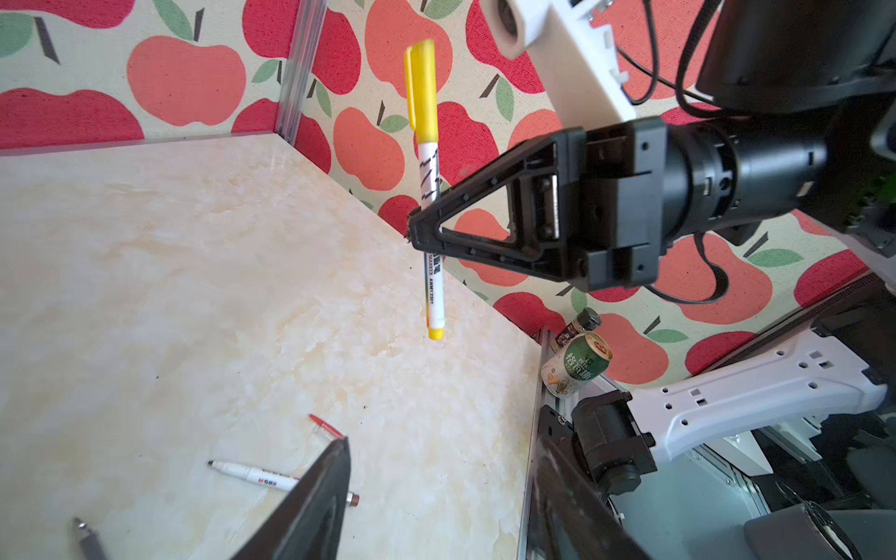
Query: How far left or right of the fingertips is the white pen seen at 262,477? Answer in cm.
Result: left: 15.3 cm
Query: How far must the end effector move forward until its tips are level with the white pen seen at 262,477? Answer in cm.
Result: 11.1 cm
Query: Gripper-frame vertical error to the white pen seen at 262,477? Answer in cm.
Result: down: 18.4 cm
